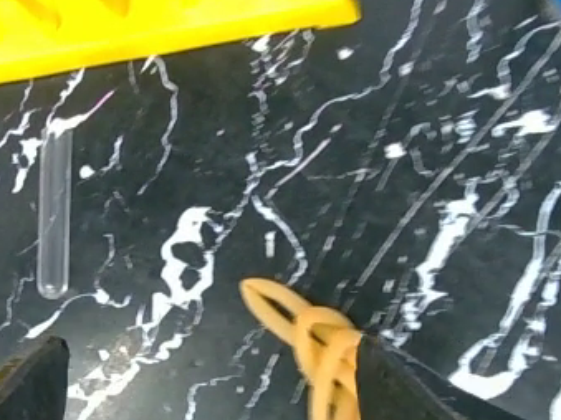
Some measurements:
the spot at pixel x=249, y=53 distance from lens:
297 mm
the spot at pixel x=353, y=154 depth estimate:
283 mm
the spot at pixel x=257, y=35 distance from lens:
297 mm
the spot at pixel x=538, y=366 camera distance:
257 mm
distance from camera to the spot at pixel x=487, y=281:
266 mm
